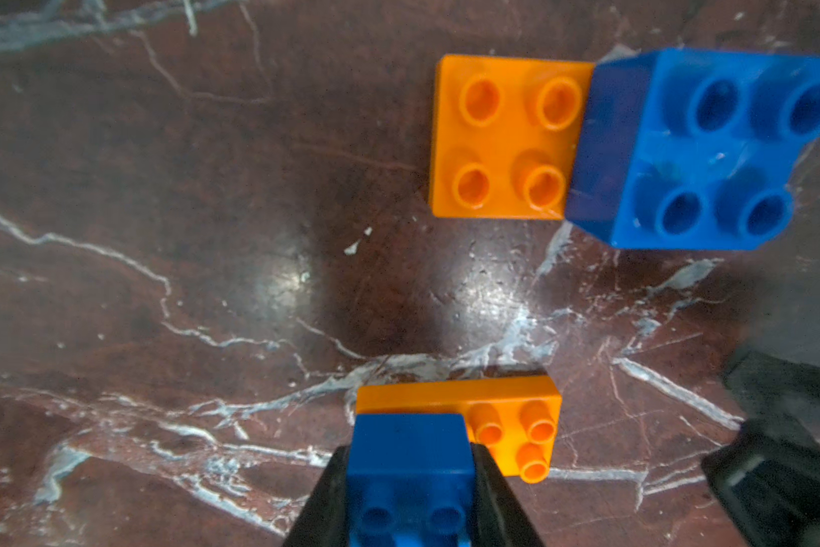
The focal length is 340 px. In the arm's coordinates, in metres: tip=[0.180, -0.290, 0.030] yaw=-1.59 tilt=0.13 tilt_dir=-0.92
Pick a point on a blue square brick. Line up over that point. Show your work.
Blue square brick: at (406, 436)
Where the gripper would land: (408, 458)
Offset right in the image ≈ 0.000 m
Offset up in the image ≈ 0.009 m
Image right, in the arm's axes = (cos(yaw), sin(yaw)) = (cos(-1.59), sin(-1.59)) = (-0.019, -1.000)
Image up, in the arm's axes = (-sin(yaw), cos(yaw)) = (1.000, -0.019)
Move = offset right × image right + offset up × image up = 0.000 × (-0.019, -1.000) + 0.009 × (1.000, -0.019) = (0.009, 0.000) m
New position = tip + move = (0.180, -0.290) + (0.009, 0.000) = (0.189, -0.290) m
Length of the move = √(0.009² + 0.000²) = 0.009 m
Lined up before moving (within 0.02 m)? 0.009 < 0.02, so yes
